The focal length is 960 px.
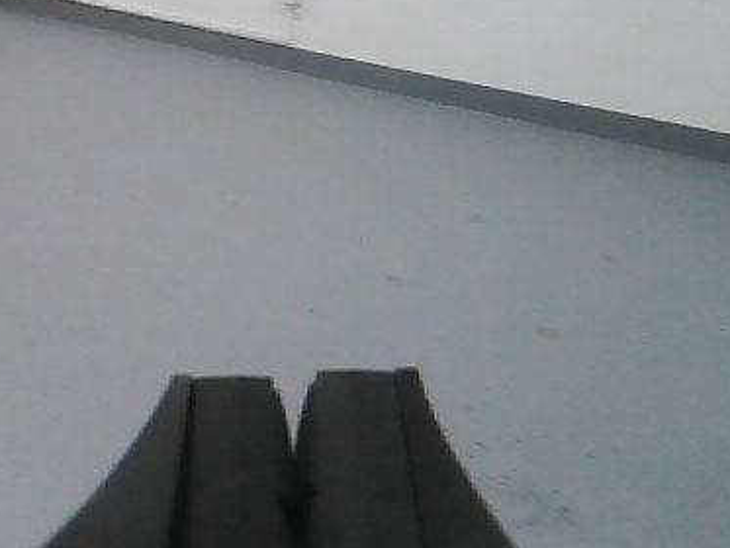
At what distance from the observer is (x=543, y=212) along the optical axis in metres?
2.518

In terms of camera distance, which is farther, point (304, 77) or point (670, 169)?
point (304, 77)

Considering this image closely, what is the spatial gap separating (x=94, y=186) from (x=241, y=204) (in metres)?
0.405

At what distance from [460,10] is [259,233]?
4.574 ft

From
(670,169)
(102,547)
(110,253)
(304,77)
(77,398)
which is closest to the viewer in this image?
(102,547)

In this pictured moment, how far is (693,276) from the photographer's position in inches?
89.07

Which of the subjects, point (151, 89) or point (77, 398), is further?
point (151, 89)

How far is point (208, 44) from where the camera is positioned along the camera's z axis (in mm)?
3839

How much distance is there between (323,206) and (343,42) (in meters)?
1.257

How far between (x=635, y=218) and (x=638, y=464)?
987mm

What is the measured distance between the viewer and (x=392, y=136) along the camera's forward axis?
2970 mm

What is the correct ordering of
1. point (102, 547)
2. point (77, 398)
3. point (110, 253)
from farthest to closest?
point (110, 253) → point (77, 398) → point (102, 547)

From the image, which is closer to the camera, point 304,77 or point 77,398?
point 77,398

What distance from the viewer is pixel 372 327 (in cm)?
198.1

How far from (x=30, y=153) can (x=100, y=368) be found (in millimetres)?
1162

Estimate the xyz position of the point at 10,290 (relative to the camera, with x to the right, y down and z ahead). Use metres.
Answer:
(-0.755, 0.037, 2.036)

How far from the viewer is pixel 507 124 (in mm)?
3090

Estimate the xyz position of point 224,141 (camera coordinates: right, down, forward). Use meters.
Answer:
(-0.423, -0.396, 2.875)

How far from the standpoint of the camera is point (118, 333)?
6.273ft

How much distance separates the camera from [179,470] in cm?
12.0

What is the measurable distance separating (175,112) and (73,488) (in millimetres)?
1814

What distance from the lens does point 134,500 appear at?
115 mm

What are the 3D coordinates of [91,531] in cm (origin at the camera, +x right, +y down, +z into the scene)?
(-3.1, 2.9, 11.0)
